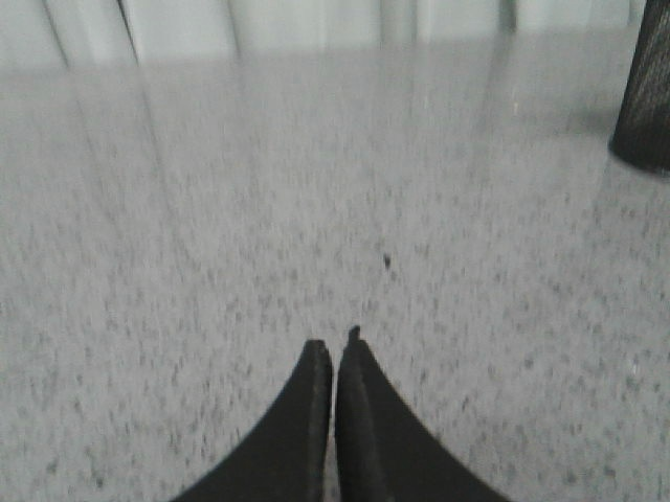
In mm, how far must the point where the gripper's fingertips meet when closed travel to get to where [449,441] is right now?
58

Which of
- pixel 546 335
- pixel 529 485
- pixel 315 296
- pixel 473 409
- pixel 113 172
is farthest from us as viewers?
pixel 113 172

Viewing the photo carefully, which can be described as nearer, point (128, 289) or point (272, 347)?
point (272, 347)

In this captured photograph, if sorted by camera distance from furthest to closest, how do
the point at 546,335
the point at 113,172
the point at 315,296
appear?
the point at 113,172 → the point at 315,296 → the point at 546,335

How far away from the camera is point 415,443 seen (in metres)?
0.074

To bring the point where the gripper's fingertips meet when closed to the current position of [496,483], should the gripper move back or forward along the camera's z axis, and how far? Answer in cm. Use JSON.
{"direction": "forward", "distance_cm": 2.6}

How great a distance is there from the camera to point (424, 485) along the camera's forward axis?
2.53 inches

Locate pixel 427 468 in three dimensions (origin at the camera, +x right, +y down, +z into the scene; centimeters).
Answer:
(1.2, 3.1, 6.8)

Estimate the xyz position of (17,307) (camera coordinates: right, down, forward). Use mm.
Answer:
(-130, 32, 213)

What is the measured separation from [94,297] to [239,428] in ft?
0.312

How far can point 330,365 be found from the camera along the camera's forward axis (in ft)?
0.325

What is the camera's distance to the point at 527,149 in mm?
313

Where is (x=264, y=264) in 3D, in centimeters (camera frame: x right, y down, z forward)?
(-3.2, 1.5, 22.9)

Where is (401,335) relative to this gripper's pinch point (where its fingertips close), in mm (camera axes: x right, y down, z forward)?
(25, 5, 73)

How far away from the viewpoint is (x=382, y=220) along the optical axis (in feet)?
0.834

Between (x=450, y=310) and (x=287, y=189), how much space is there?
0.124 meters

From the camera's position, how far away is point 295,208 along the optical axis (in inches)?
10.52

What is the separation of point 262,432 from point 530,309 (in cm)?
14.7

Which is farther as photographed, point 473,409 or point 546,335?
point 546,335

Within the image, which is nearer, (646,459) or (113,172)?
(646,459)

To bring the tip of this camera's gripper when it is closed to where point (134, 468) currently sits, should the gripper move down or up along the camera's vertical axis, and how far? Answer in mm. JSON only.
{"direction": "down", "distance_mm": 36}

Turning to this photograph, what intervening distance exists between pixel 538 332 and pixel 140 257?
0.171 m

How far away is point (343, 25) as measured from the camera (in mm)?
544

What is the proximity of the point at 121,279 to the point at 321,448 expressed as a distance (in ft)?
0.579

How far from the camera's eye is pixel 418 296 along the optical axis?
0.206m

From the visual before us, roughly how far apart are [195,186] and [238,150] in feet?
0.168

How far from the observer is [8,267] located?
237mm
